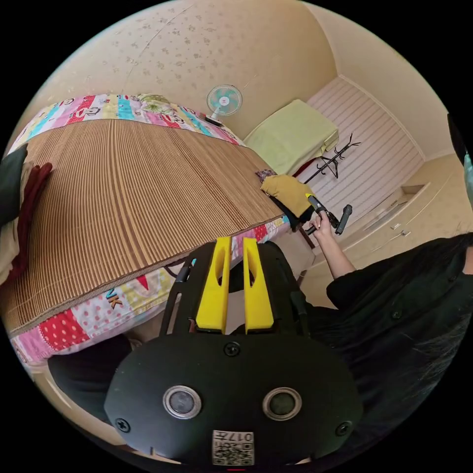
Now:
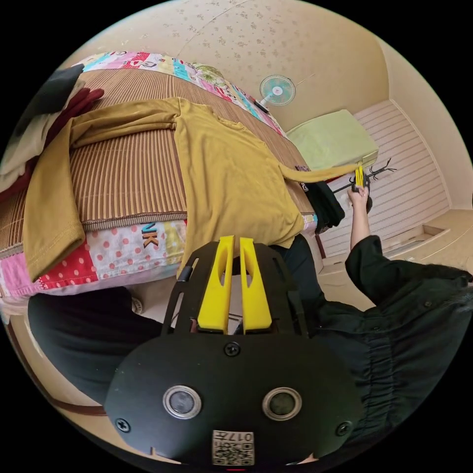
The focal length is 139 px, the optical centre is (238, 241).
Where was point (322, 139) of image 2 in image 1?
[281, 135]
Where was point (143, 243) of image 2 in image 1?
[110, 305]
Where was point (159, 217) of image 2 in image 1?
[116, 282]
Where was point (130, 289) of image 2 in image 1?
[128, 332]
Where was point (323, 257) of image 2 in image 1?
[312, 247]
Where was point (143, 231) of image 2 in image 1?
[107, 297]
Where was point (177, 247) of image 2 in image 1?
[138, 300]
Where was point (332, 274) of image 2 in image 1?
[324, 263]
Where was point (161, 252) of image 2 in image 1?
[127, 308]
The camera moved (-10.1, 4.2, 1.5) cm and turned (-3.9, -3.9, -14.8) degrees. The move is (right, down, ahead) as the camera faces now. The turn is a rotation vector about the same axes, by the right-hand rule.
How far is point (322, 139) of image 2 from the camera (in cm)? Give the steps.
Match in image 1: (281, 135)
Lens distortion: too large to triangulate
Depth ~ 157.8 cm
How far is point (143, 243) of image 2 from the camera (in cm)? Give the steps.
Match in image 1: (110, 305)
Lens distortion: too large to triangulate
Depth ~ 18.3 cm
